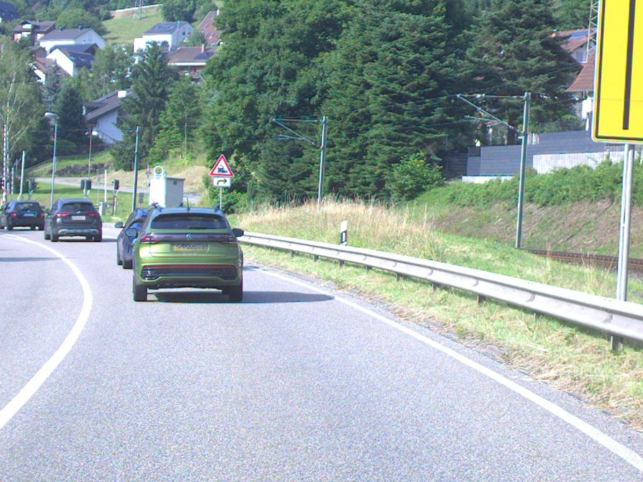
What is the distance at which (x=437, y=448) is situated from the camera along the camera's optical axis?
1272 cm

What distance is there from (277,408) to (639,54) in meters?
7.10

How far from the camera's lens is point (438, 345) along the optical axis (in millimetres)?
21934

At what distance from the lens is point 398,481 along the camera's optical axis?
11284 millimetres

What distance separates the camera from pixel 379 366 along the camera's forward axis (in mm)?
19044

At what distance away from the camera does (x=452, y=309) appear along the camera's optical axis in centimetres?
2636

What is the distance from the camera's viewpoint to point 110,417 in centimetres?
1444

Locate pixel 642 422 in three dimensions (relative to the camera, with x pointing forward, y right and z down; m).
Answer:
(14.14, 2.26, 1.27)

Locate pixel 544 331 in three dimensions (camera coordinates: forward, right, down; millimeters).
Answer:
(20949, 2317, 943)

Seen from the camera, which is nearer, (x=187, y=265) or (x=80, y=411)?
(x=80, y=411)

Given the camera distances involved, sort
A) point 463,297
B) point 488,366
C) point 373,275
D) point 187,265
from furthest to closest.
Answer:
1. point 373,275
2. point 187,265
3. point 463,297
4. point 488,366

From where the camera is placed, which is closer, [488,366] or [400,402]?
[400,402]

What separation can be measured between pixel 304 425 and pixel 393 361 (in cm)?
585

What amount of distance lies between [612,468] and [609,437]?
1.55 meters

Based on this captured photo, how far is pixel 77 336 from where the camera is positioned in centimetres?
2280

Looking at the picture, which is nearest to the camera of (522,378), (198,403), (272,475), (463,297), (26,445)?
(272,475)

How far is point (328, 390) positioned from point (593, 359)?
270cm

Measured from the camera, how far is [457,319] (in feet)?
83.5

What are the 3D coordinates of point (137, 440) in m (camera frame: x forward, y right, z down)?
(13.22, -1.21, 1.30)

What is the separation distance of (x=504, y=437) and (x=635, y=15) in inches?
321

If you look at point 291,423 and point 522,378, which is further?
point 522,378

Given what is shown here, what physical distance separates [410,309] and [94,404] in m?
13.9

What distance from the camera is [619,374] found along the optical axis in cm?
1636
